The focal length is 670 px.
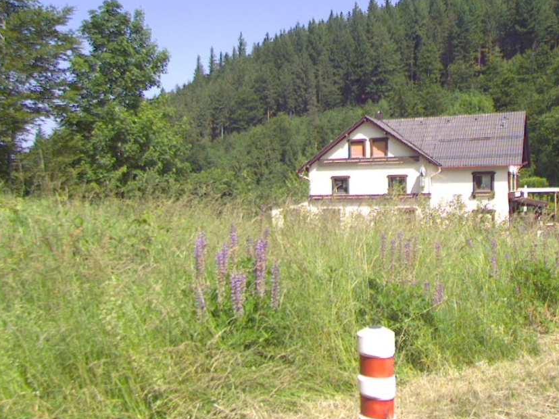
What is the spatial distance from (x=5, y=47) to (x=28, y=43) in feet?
5.06

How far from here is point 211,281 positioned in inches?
216

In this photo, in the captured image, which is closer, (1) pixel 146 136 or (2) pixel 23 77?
(2) pixel 23 77

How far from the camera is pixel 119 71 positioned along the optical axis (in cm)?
3491

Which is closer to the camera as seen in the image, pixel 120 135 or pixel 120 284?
pixel 120 284

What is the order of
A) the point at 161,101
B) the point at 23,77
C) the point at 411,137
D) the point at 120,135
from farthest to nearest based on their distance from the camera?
the point at 411,137 → the point at 161,101 → the point at 120,135 → the point at 23,77

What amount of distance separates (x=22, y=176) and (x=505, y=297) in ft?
75.4

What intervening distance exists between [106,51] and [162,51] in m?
2.92

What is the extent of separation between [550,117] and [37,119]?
62988 millimetres

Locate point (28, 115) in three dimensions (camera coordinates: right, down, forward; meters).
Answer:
(-9.70, -3.55, 26.60)

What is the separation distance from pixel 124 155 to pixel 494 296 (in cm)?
2741

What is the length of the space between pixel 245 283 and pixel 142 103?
29.2 meters

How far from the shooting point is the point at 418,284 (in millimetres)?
6971

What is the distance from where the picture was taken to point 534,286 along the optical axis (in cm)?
793

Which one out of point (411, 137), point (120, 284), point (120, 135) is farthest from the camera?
point (411, 137)

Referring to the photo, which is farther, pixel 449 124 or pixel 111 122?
pixel 449 124

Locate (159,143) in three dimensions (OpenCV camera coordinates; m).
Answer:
(-5.90, -3.15, 33.50)

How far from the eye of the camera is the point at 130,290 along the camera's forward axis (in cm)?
554

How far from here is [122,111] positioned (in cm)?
3611

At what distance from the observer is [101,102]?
111 ft

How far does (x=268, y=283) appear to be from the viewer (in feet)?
19.9

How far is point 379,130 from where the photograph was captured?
161 feet

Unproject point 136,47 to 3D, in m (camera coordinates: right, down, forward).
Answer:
(-7.63, -8.41, 36.43)
